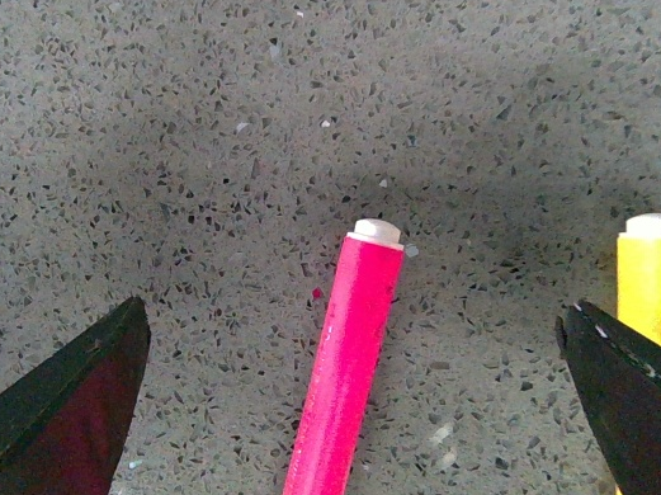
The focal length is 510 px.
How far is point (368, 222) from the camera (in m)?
0.131
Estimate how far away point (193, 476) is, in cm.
14.0
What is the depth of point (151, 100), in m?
0.154
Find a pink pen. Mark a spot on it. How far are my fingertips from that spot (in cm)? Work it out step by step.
Where the fingertips would meet: at (344, 315), depth ≈ 10.0 cm
Pink pen: at (371, 259), depth ≈ 12.7 cm
Ahead = object depth - fingertip depth = 12.7 - 10.0 = 2.7 cm
Right of the fingertips ≈ 0.9 cm
Down from the fingertips ≈ -0.8 cm
Straight-line distance = √(ahead² + right² + down²) = √(2.7² + 0.9² + (-0.8)²) = 3.0 cm
